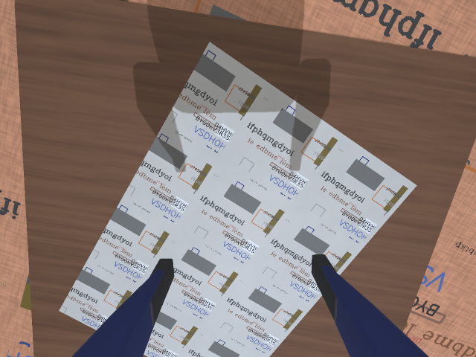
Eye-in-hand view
The side offset from the fingertips to pixel [215, 78] works out to 2cm left.
The distance from the fingertips to the sheet of paper at [236, 216] is 9cm.
To bring the jaws onto pixel [352, 166] vertically in the wrist view, the gripper should travel 4cm up.
The left-right offset of pixel [352, 166] with respect to the end effector is 9cm right.
